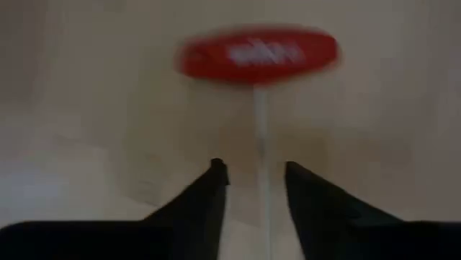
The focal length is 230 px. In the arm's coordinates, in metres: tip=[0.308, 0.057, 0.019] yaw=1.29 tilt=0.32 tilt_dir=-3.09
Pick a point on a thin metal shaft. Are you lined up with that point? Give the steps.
Thin metal shaft: at (261, 137)
Spot straight below the gripper: (254, 162)
Error right in the image ≈ 0.003 m
Error up in the image ≈ 0.014 m
Image right, in the arm's axes = (cos(yaw), sin(yaw)) = (cos(1.29), sin(1.29)) = (0.277, 0.961)
Image up, in the arm's axes = (-sin(yaw), cos(yaw)) = (-0.961, 0.277)
Move = error right × image right + error up × image up = 0.003 × (0.277, 0.961) + 0.014 × (-0.961, 0.277) = (-0.013, 0.007) m
Goal = tip + move = (0.308, 0.057) + (-0.013, 0.007) = (0.295, 0.064) m
Length of the move = √((-0.013)² + 0.007²) = 0.015 m
Lined up (within 0.02 m)? 0.015 < 0.02, so yes
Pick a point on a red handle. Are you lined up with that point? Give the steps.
Red handle: at (257, 53)
Spot straight below the gripper: (254, 162)
Error right in the image ≈ 0.002 m
Error up in the image ≈ 0.058 m
Image right, in the arm's axes = (cos(yaw), sin(yaw)) = (cos(1.29), sin(1.29)) = (0.277, 0.961)
Image up, in the arm's axes = (-sin(yaw), cos(yaw)) = (-0.961, 0.277)
Move = error right × image right + error up × image up = 0.002 × (0.277, 0.961) + 0.058 × (-0.961, 0.277) = (-0.055, 0.018) m
Goal = tip + move = (0.308, 0.057) + (-0.055, 0.018) = (0.253, 0.075) m
Length of the move = √((-0.055)² + 0.018²) = 0.058 m
Lined up (within 0.02 m)? 0.058 ≥ 0.02, so no
